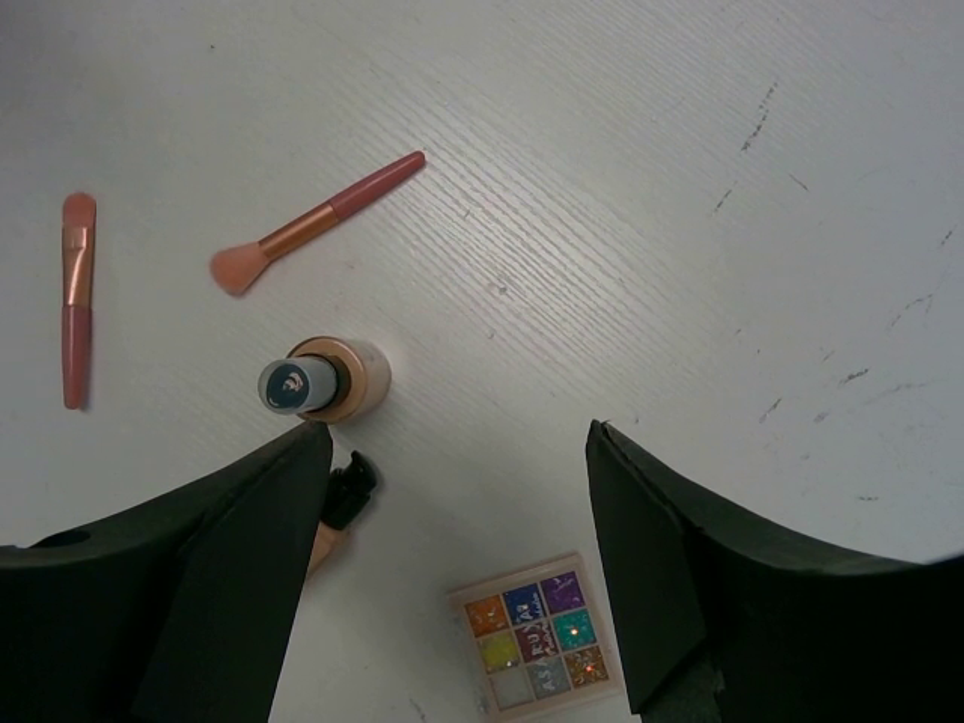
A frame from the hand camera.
From the camera's view, does putting your hand on the right side of the square pastel compact and pushing move the square pastel compact toward the upright beige bottle at (324, 380)?
Answer:
yes
A box must be placed so both the square pastel compact and the upright beige bottle at (324, 380) are to its left in the image. Which one should it sit just beside, the upright beige bottle at (324, 380) or the square pastel compact?
Answer:
the square pastel compact
